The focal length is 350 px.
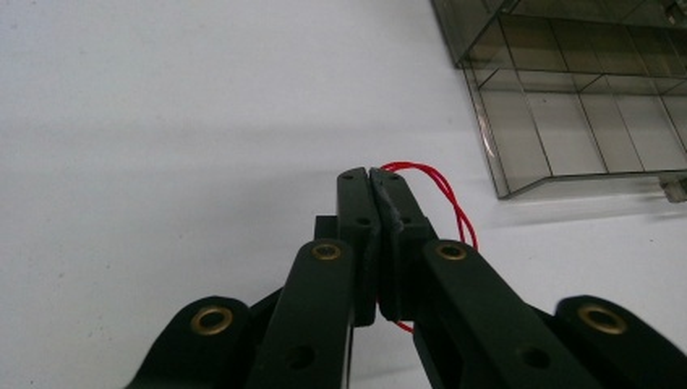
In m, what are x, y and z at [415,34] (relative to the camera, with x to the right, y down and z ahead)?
(0.042, -0.094, 0.206)

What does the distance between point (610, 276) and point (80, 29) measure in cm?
27.8

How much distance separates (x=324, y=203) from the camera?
0.506ft

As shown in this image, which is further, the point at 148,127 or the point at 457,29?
the point at 457,29

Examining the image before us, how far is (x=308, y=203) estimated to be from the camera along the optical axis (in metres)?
0.152

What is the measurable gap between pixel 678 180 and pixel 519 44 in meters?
0.114

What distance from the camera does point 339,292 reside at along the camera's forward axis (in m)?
0.063

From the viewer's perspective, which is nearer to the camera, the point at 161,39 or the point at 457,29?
the point at 161,39

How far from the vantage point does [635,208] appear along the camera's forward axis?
196 millimetres

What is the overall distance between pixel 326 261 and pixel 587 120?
21.4 cm

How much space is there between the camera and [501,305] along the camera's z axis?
0.059 m

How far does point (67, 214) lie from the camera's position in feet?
0.419

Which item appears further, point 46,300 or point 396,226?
point 46,300

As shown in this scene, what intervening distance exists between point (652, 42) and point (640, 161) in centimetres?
10.9

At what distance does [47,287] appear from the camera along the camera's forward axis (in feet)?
0.389

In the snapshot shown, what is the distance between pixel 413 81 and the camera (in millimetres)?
192

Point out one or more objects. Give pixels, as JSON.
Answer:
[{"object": "red band", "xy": [441, 185]}]

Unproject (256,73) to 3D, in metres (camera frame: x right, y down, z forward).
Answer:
(-0.042, -0.058, 0.169)
